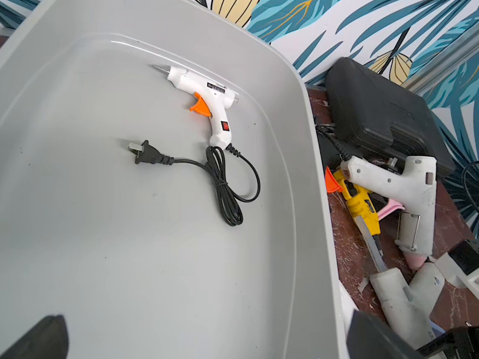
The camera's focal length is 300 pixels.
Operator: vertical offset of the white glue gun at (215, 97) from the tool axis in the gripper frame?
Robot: Move 1.2 in down.
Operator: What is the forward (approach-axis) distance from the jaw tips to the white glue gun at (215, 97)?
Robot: Looks like 13.9 in.
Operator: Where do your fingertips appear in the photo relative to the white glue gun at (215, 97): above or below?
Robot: The fingertips appear below the white glue gun at (215, 97) in the photo.
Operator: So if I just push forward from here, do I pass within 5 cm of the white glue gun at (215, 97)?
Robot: yes
